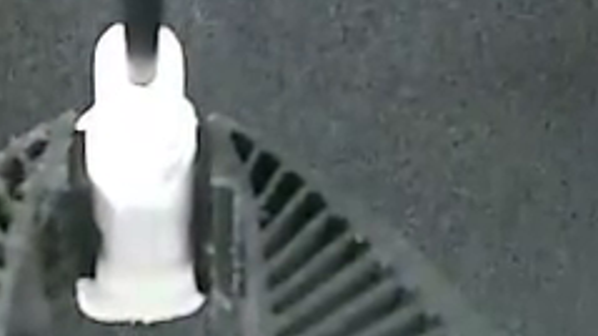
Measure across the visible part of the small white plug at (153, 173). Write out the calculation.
Physical size ≈ 1.2 cm
Endpoints: (88, 173), (193, 173)
Apparent size = 193 - 88 = 105 px
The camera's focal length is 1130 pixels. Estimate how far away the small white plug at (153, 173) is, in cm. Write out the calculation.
Distance from the camera = focal length · physical size / apparent size = 1130 · 1.2 / 105 = 12.9 cm
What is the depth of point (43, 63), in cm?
25.2
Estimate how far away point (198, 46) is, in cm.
24.7
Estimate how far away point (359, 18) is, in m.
0.24
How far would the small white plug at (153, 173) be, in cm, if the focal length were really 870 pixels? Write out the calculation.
Distance from the camera = focal length · physical size / apparent size = 870 · 1.2 / 105 = 9.9 cm
